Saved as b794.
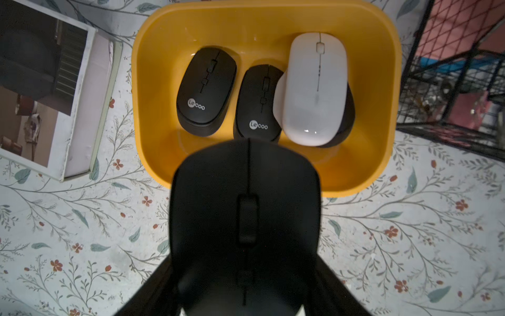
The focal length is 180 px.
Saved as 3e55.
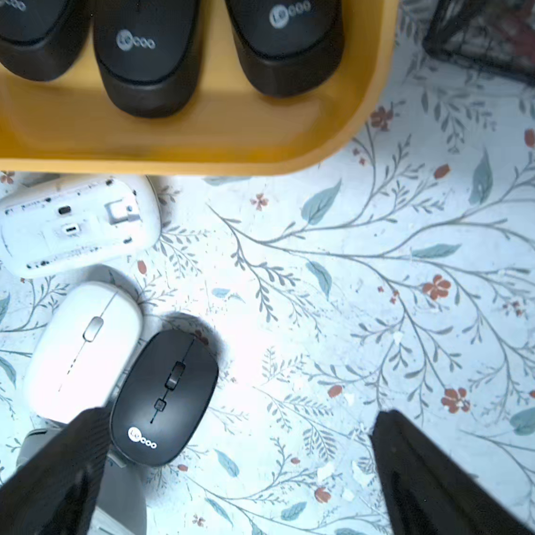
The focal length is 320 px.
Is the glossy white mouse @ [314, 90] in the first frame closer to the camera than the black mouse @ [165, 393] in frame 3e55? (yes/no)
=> Yes
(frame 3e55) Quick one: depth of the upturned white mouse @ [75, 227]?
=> 0.201 meters
